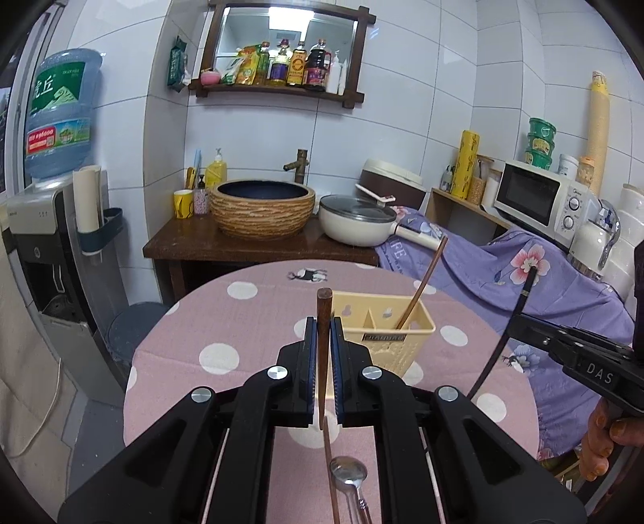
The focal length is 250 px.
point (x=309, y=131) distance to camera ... 101 cm
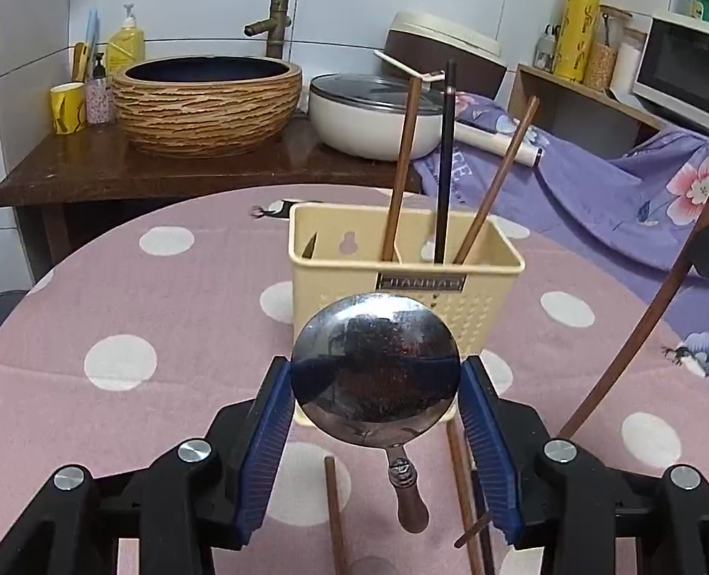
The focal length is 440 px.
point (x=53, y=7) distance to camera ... 67 cm
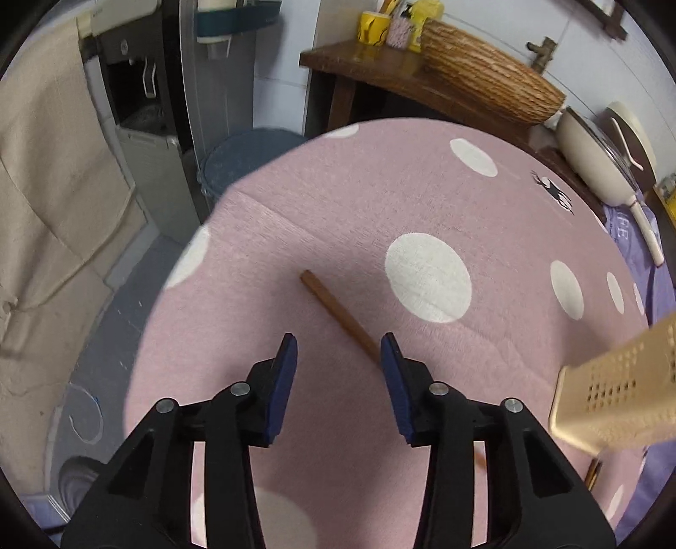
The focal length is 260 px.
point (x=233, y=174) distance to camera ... 53 cm
